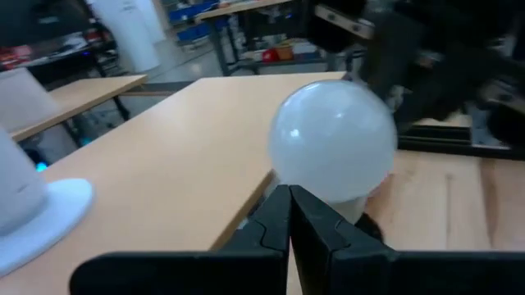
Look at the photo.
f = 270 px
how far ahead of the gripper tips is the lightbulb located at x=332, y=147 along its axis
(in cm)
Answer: 2.7 centimetres.
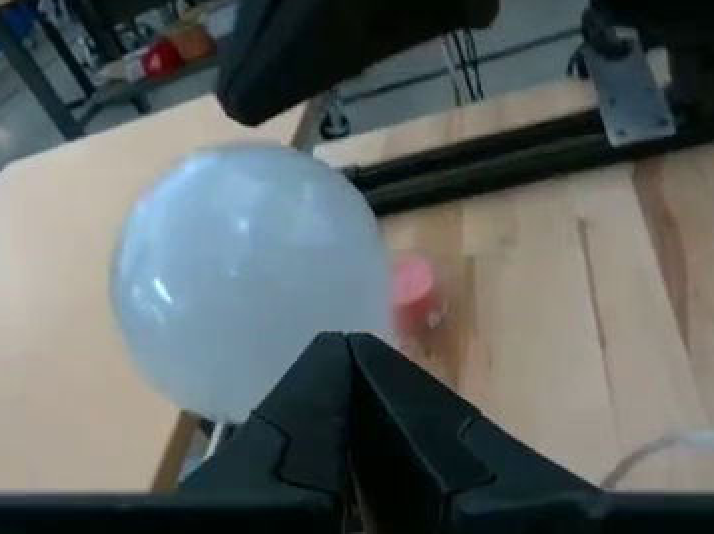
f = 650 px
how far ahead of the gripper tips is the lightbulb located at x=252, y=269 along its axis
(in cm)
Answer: 0.9 centimetres.
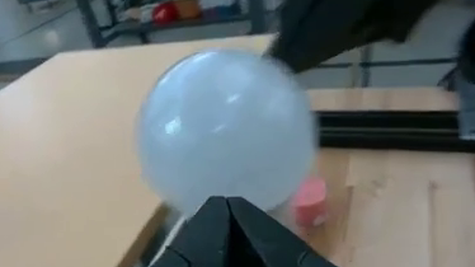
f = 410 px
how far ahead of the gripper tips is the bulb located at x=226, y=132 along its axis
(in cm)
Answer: 2.1 centimetres.
